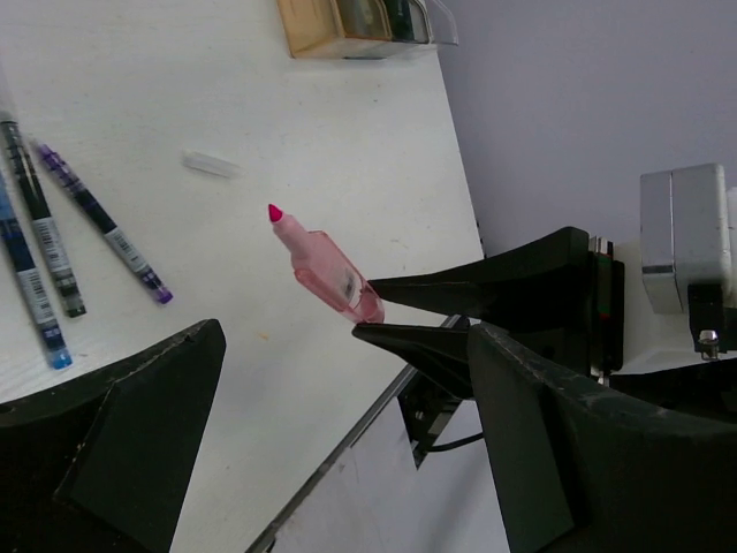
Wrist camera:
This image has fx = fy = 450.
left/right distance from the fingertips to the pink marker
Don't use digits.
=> Left: twelve millimetres
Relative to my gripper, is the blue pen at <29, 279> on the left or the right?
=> Left
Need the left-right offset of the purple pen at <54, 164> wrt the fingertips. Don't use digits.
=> Left: one hundred sixty-eight millimetres
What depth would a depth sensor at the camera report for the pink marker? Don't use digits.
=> Two hundred fourteen millimetres
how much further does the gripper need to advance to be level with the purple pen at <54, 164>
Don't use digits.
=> One hundred twenty-eight millimetres
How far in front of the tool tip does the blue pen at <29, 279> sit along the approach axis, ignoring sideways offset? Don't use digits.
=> Seventy millimetres
